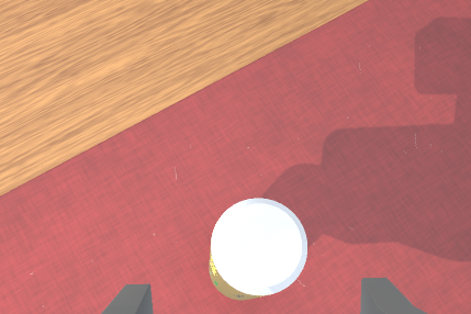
vertical error from the gripper's centerline to the point at (424,6), wrist view - Up 13.5cm.
the point at (424,6) left or right of hand - Right.
the can from gripper fingertips - 10.4cm.
tool tip to the point at (47,221) along axis - 22.3cm.
the point at (47,221) side relative to gripper (left/right) - Left.
the point at (339,198) camera depth - 38.6cm.
